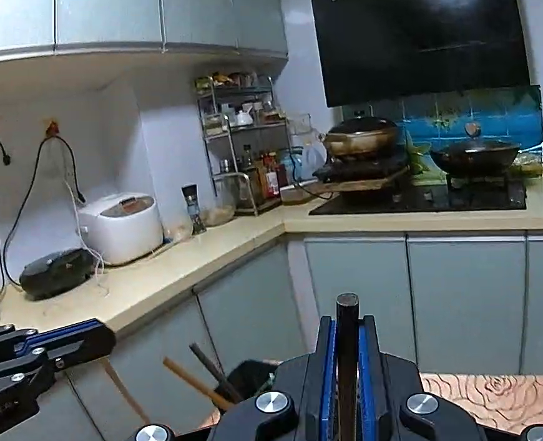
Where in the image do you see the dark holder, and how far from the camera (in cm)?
(250, 378), 43.1 cm

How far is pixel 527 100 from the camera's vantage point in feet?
3.989

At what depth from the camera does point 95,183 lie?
146.4 centimetres

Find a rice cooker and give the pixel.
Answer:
(122,226)

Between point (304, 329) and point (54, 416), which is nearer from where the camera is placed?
point (54, 416)

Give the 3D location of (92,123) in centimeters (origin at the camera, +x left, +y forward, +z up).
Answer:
(75.9, 144.7, 39.7)

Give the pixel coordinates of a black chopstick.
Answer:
[346, 425]

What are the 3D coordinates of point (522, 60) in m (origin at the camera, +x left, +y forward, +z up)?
(-0.882, 1.098, 0.610)

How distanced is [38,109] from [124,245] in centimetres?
66.9

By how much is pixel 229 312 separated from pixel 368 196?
2.255 feet

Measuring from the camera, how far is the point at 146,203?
1.277 meters

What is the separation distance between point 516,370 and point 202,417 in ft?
3.295

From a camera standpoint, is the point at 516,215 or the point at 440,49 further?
the point at 440,49

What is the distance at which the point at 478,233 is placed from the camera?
0.977m

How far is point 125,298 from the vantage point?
0.917 m

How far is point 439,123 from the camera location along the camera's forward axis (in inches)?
57.51

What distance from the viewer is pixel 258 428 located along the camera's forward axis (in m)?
0.070

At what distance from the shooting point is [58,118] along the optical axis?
1.327 m

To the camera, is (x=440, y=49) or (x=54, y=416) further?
(x=440, y=49)

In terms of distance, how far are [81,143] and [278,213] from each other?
34.25 inches
